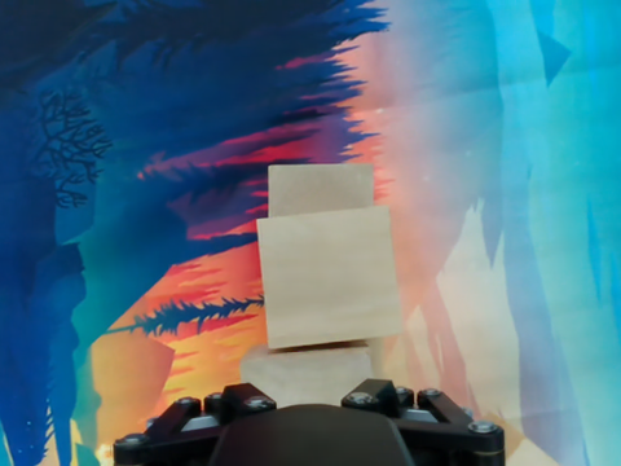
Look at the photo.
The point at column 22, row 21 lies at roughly 38.4cm from the camera.
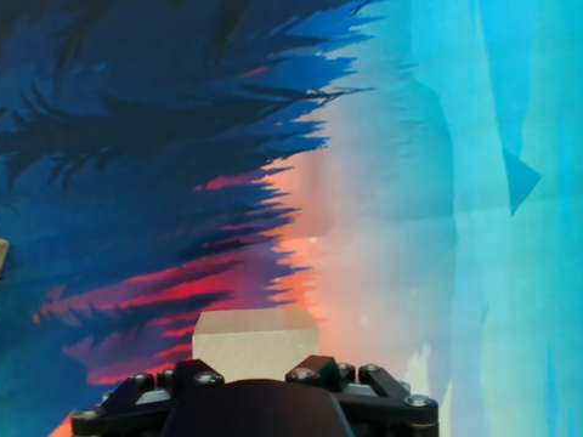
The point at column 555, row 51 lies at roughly 32.6cm from the camera.
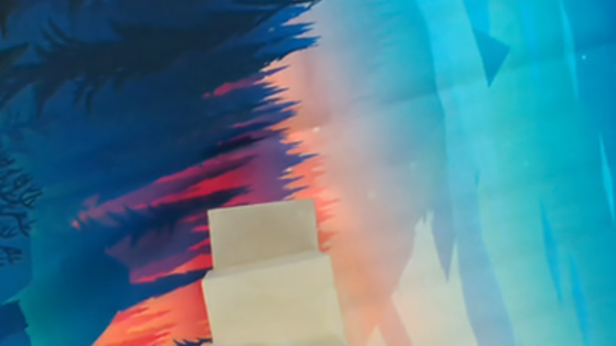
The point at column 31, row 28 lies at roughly 43.0cm from the camera.
